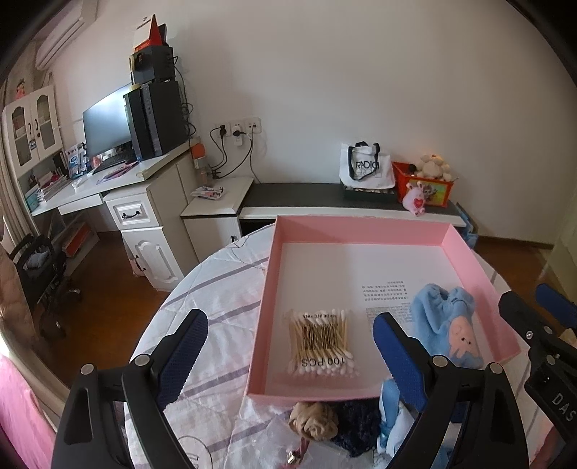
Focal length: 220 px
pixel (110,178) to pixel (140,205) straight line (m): 0.350
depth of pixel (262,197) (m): 1.383
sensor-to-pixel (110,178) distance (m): 1.065
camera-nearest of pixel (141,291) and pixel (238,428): pixel (238,428)
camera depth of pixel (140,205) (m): 1.078
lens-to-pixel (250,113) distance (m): 1.264
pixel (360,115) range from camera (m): 1.183
